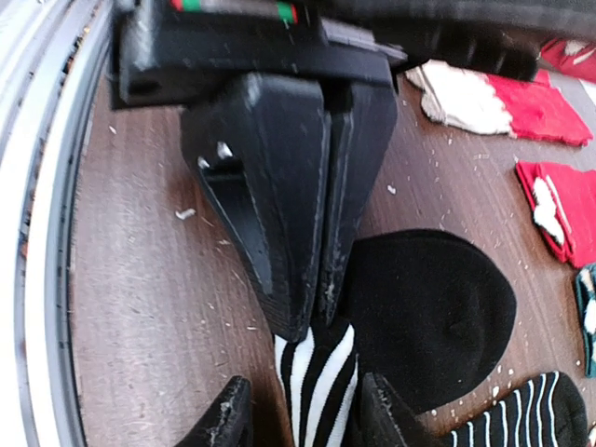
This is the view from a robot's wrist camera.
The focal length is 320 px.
<question>Operator question: how far should I jog the arm left/right and up/down to center on the thinly striped sock at (x=543, y=413)?</question>
<answer>right by 0.132 metres and down by 0.057 metres</answer>
